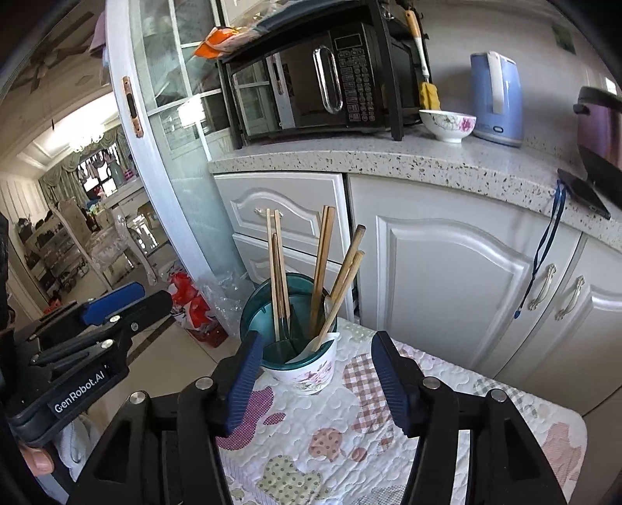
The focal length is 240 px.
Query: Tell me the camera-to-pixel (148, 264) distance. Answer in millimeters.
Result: 1504 mm
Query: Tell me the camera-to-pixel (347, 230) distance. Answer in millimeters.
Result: 496 mm
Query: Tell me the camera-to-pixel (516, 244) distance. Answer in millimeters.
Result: 280 mm
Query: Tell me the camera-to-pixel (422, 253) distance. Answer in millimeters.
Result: 422 mm
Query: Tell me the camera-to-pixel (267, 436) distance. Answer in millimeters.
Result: 280 mm
